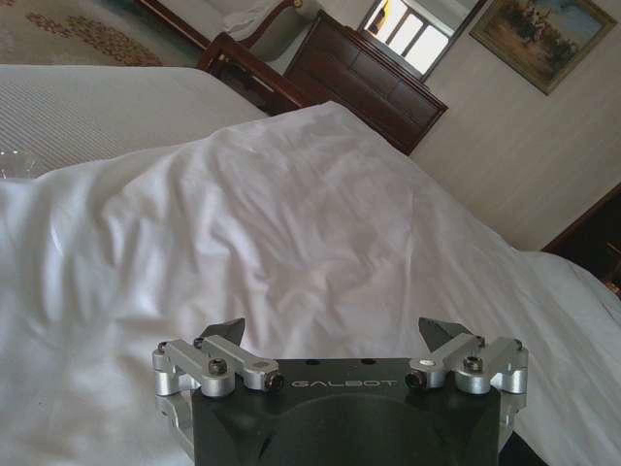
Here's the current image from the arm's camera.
Input: Pixel (x=505, y=262) vs pixel (x=62, y=159): is the first one nearer the camera?
Output: No.
Input: How far do you reckon pixel (x=600, y=51) is from pixel (x=376, y=227), in centimeters?
Output: 329 cm.
Input: Would pixel (x=376, y=227) be more than 200 cm from the camera in this shot?
Output: No.
